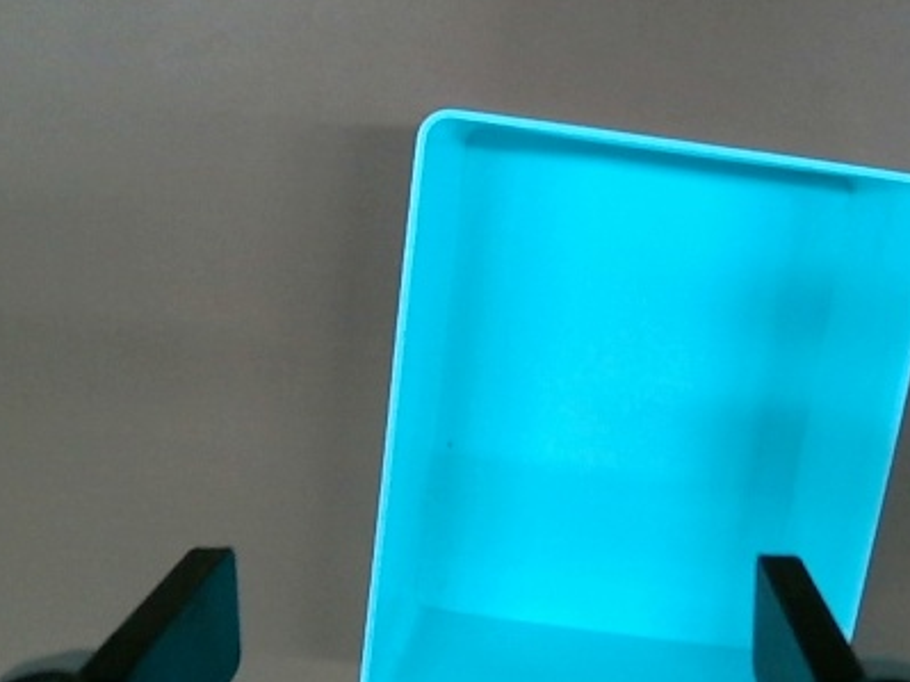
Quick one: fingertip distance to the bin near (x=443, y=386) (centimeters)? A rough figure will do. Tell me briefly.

The bin is 34 cm away.

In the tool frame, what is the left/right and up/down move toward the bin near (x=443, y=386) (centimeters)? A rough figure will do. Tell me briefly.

Move 5 cm left and 6 cm down.

